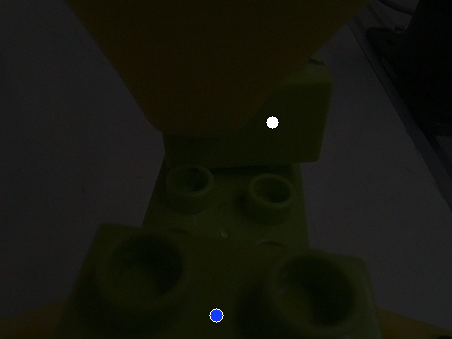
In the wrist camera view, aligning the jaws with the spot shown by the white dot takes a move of 1.2cm right and 5.1cm up.
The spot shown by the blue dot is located 5.1cm from the end effector's fingertips.
